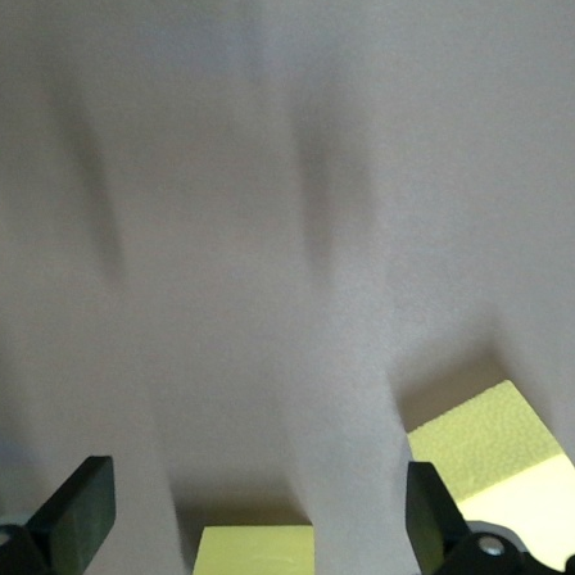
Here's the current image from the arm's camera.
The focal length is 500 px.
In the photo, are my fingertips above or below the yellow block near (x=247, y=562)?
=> above
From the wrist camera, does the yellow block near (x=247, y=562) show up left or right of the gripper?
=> left
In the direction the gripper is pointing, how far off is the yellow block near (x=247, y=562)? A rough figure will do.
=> 9 centimetres
